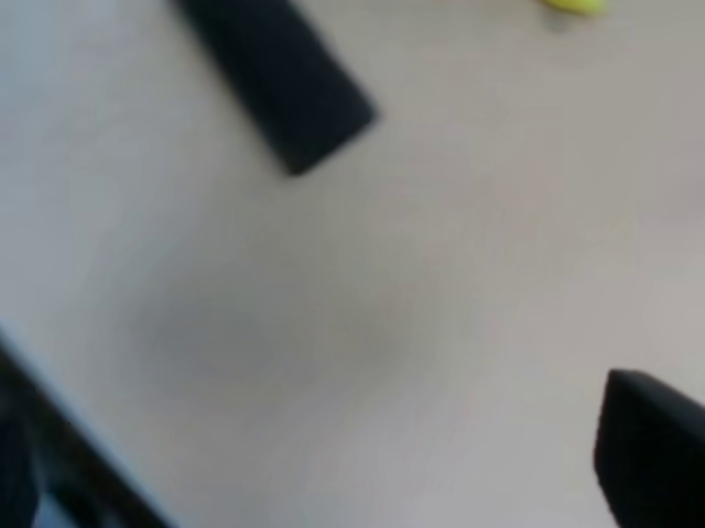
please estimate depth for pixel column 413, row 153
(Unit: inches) Approx. 16.2 in.
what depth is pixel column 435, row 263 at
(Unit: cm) Approx. 38.2 cm.
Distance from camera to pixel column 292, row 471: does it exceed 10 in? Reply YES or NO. YES.
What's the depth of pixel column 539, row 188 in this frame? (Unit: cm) Approx. 40.4 cm.
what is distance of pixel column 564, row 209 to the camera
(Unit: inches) Approx. 15.7 in.
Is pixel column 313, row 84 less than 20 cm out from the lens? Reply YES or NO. NO.
